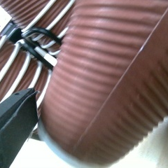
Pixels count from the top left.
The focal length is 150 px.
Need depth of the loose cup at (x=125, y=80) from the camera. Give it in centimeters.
6.8 cm
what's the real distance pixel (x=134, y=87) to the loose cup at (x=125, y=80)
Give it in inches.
0.2 in
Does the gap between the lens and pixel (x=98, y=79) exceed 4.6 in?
nope
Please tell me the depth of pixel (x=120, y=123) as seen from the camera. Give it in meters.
0.077 m
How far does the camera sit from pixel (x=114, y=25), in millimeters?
64 mm
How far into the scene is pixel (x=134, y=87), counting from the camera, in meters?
0.069 m
